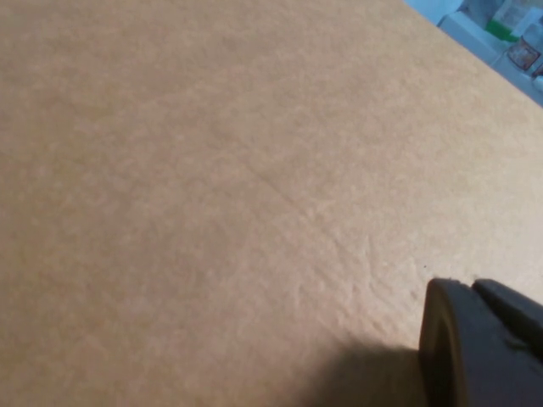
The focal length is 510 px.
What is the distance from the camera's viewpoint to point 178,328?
105 mm

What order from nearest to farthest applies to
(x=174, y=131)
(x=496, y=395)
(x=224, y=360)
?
1. (x=496, y=395)
2. (x=224, y=360)
3. (x=174, y=131)

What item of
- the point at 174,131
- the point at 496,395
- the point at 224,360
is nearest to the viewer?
the point at 496,395

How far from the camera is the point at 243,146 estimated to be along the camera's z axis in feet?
0.464

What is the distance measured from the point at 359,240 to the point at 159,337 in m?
0.058

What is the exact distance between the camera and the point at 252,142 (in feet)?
0.472

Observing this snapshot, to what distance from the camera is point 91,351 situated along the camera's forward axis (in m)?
0.097

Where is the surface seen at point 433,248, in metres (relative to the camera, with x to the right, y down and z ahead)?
(0.044, 0.011, 0.144)

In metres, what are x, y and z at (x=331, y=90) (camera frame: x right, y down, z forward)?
(0.019, -0.039, 0.172)

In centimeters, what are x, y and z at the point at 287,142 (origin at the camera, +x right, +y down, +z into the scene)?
(0.4, -1.9, 14.9)

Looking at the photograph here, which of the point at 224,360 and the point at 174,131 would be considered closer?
the point at 224,360

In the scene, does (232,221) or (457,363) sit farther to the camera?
(232,221)

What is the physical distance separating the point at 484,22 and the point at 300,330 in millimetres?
1058

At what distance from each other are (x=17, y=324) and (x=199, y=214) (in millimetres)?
45

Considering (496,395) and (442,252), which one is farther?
(442,252)

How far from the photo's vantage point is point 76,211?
4.41 inches

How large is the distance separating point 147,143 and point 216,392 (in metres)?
0.063

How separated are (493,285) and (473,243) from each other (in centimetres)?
4.2

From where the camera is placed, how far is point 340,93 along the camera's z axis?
17.2cm

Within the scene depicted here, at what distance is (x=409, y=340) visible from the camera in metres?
0.122

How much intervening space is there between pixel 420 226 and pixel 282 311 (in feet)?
0.178

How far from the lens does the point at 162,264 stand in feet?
0.367

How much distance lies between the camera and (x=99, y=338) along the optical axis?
0.099m
